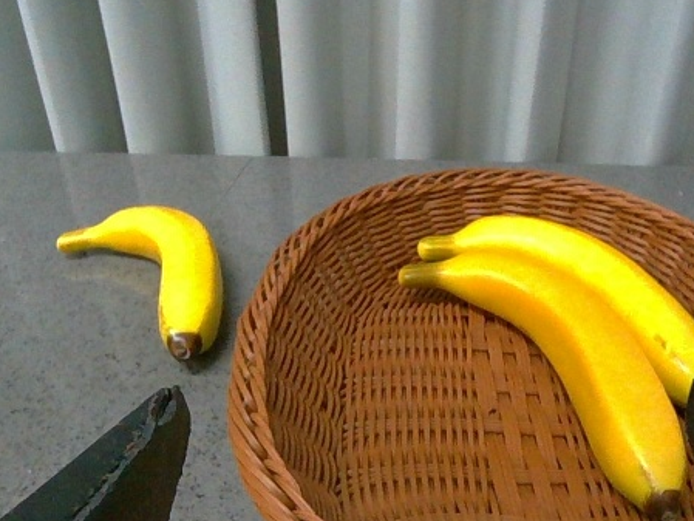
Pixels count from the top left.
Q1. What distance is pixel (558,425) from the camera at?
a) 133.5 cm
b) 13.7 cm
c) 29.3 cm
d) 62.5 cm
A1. c

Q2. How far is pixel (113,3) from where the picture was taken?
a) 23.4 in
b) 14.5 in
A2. a

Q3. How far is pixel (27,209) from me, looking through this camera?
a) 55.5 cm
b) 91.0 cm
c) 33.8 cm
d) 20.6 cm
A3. a

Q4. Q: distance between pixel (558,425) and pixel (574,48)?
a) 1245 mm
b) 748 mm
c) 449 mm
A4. c

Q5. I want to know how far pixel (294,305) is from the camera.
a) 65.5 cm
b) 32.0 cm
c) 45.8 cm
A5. b

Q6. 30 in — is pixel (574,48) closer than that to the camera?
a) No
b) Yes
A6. b

